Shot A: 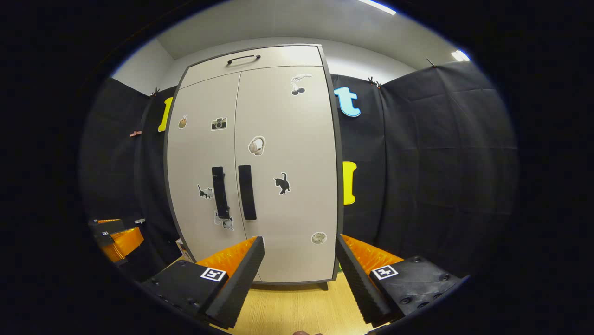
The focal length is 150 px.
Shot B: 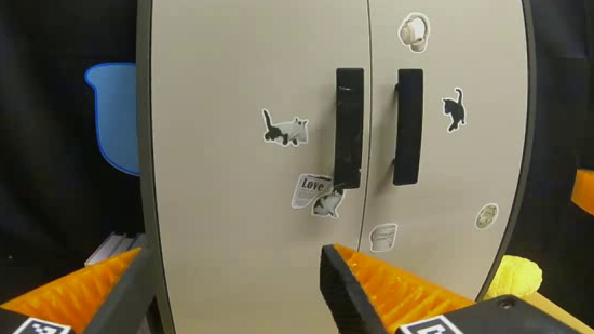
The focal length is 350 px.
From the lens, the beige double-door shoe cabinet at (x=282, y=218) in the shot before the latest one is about 36.6 centimetres away.
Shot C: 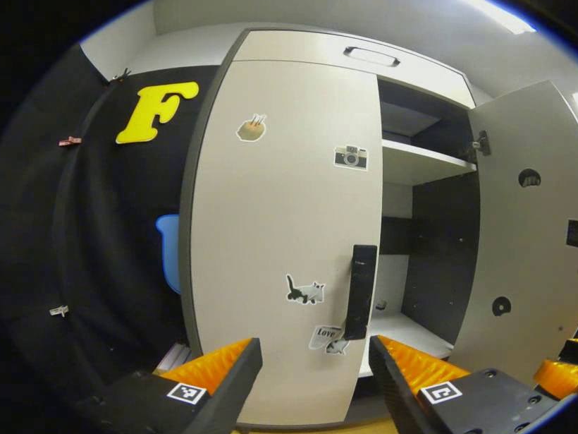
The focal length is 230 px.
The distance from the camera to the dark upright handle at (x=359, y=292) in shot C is 24.0 centimetres.
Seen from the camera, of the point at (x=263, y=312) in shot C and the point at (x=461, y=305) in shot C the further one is the point at (x=461, y=305) in shot C.
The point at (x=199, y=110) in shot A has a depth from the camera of 34.2 centimetres.
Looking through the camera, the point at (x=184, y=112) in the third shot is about 65.3 centimetres away.
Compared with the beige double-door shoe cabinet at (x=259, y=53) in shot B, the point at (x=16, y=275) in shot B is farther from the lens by 38.4 centimetres.
